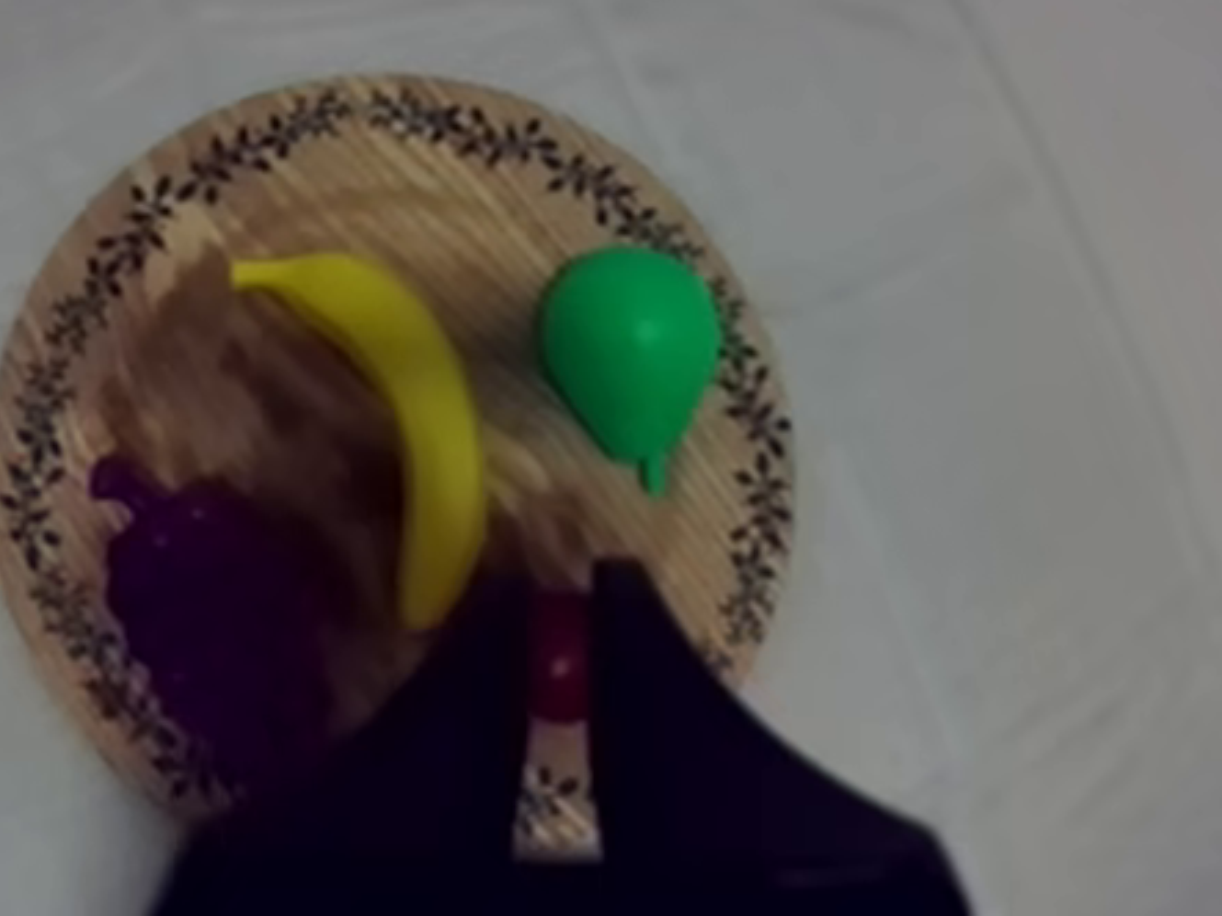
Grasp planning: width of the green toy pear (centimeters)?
6.2 cm
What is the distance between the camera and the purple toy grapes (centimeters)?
Estimated at 32.0 cm.
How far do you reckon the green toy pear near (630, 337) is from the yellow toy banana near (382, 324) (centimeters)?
About 8.5 cm, straight-line.
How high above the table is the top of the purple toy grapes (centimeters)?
Its top is 4.4 cm up.
